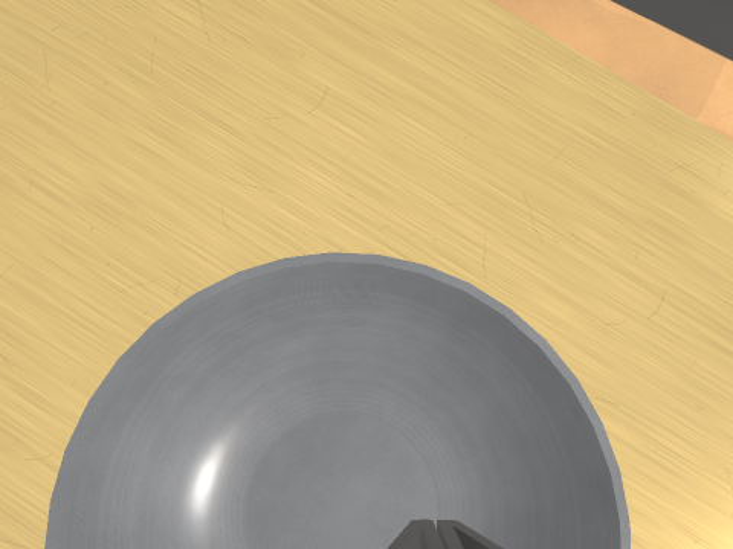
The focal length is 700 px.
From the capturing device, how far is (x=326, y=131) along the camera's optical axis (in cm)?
28.3

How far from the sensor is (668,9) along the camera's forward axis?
119.9cm

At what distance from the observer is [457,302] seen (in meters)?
0.225

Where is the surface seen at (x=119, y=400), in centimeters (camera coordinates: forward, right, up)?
(21.6, -7.6, -3.9)

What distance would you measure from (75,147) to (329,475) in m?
0.162

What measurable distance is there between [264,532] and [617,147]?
0.204 metres

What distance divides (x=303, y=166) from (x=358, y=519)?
0.136 m

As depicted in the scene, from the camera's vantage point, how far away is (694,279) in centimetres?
27.7

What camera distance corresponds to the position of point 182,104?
0.283 metres

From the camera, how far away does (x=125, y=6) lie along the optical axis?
29.0 centimetres

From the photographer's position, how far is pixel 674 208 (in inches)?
11.13

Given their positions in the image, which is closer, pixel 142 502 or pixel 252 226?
pixel 142 502

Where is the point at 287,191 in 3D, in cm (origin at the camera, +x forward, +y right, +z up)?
(27.8, -3.1, 3.3)

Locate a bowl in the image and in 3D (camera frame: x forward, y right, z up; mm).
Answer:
(338, 421), at (259, -10, -55)

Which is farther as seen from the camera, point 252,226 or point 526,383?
point 252,226

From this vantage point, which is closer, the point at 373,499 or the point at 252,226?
the point at 373,499

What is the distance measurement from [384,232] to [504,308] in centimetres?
7.5

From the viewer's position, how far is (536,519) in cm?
23.7
